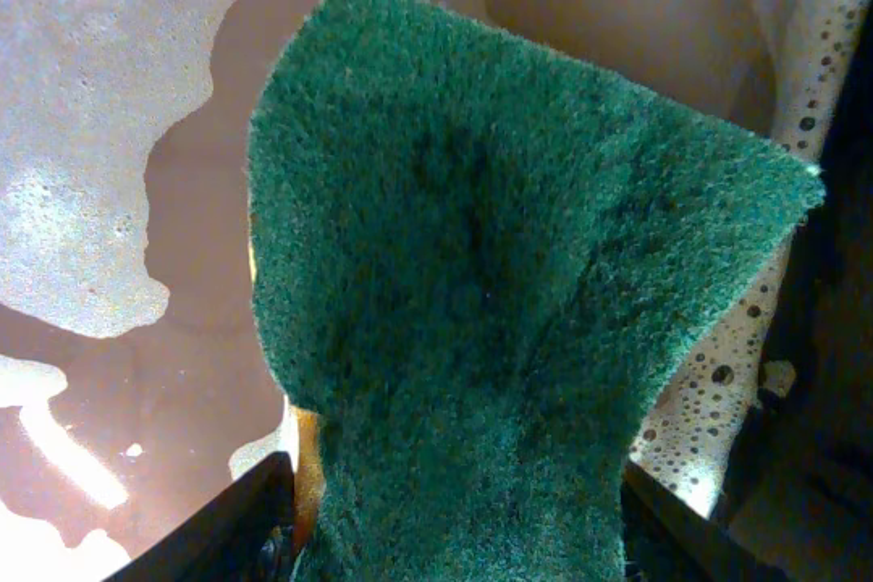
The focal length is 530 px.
Along the gripper's pointing direction, the green sponge lies ahead of the fingertips by 1 centimeter.
Relative to where the gripper currently aims, the green sponge lies 1 centimeter right and 5 centimeters up.
